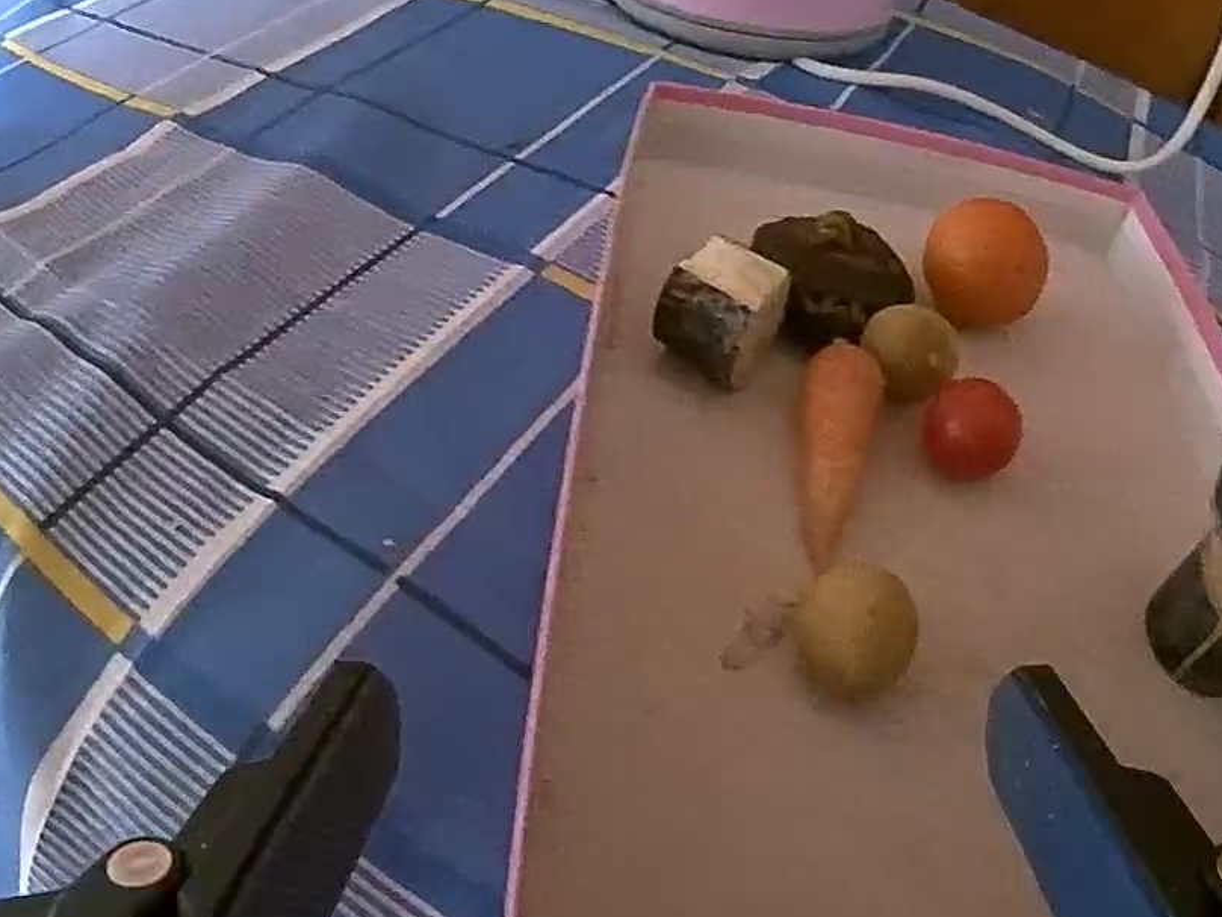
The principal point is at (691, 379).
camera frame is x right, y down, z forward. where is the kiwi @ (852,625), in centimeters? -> [3.1, 3.9, 17.3]
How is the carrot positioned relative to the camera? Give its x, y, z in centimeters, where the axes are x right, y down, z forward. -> [3.7, -1.0, 22.2]
